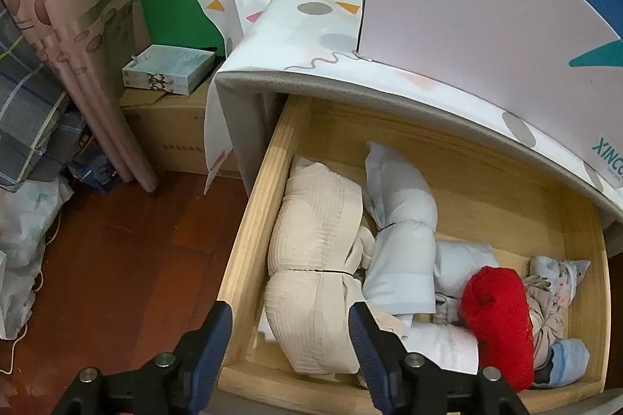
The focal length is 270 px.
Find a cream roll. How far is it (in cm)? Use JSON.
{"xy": [316, 265], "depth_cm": 17.4}
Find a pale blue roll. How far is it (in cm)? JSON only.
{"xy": [400, 247], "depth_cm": 17.8}
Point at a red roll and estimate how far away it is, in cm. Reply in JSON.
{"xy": [498, 322], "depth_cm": 13.3}
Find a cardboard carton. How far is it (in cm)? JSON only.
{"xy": [160, 122], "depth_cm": 47.1}
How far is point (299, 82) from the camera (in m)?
0.14
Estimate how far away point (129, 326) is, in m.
0.50
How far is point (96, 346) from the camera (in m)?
0.47
